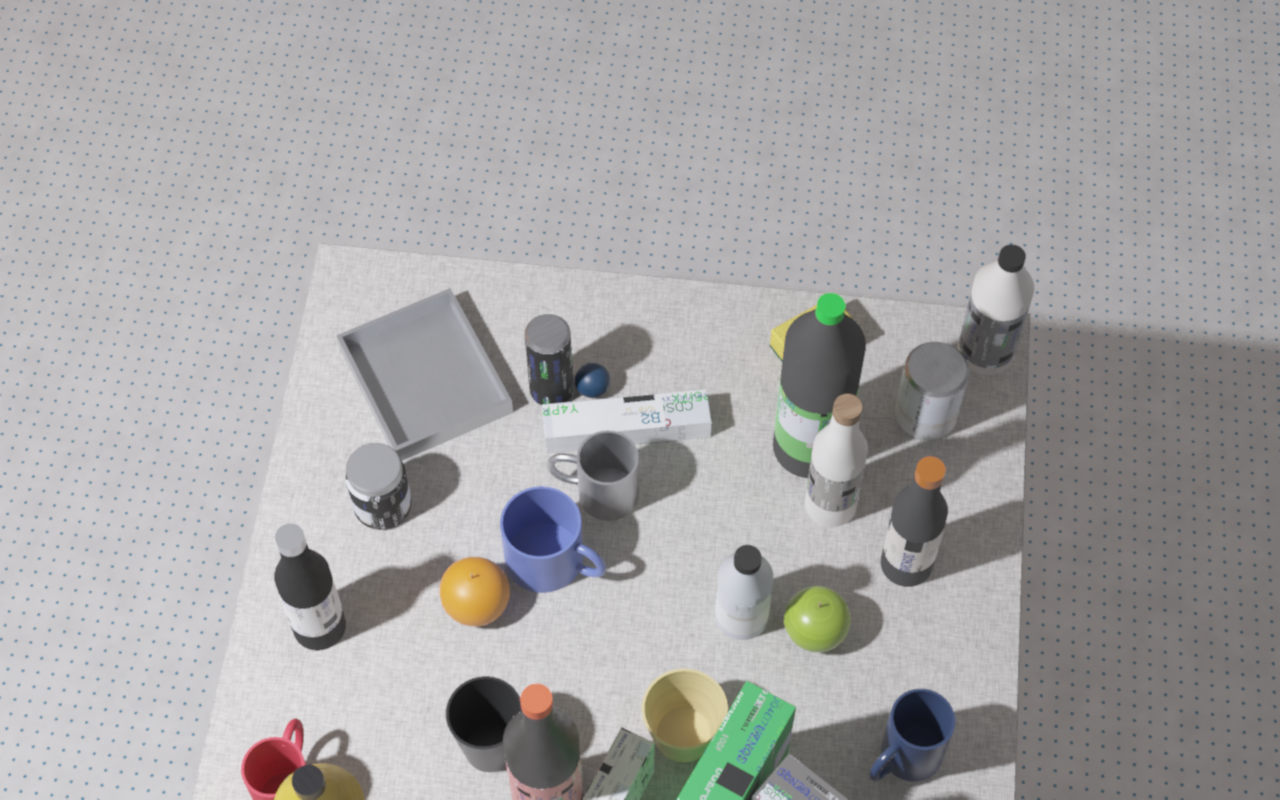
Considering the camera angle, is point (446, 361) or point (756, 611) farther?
point (446, 361)

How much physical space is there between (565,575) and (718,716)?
243 mm

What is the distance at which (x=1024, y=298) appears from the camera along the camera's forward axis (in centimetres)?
238.2

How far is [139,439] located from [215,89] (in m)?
0.731

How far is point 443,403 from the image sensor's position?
2487 mm

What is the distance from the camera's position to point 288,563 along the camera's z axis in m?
2.172

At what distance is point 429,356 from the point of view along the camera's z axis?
2.519 metres

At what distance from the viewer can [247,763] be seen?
7.130 feet

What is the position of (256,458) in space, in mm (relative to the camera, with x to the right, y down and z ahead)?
(-634, 97, 3467)

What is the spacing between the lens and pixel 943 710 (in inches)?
87.32

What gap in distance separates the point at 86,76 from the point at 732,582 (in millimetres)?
2118

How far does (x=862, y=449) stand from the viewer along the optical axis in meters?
2.286

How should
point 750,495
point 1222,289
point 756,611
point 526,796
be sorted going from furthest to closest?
point 1222,289 > point 750,495 > point 756,611 > point 526,796

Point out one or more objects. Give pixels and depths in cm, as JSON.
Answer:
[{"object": "mug", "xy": [915, 736], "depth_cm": 228.1}, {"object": "jar", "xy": [378, 486], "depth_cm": 232.6}]

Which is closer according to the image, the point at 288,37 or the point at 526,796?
the point at 526,796

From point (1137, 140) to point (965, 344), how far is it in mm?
1455

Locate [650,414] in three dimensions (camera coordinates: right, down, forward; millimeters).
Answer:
(12, 17, 2439)

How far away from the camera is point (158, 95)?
3.836 meters
